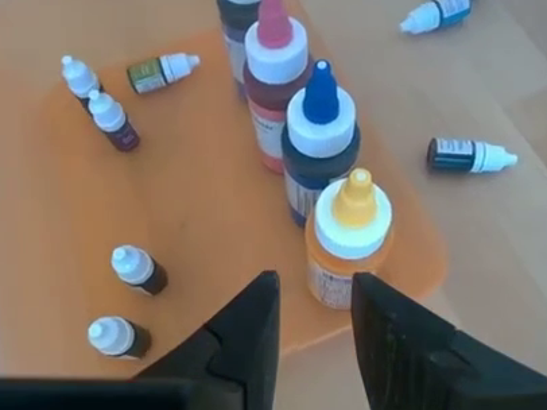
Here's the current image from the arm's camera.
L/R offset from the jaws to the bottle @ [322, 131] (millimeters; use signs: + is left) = -7
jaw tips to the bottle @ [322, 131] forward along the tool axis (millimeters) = 77
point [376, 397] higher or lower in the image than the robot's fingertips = lower
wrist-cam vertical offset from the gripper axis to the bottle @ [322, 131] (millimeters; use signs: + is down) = -30
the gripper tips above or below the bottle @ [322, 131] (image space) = below
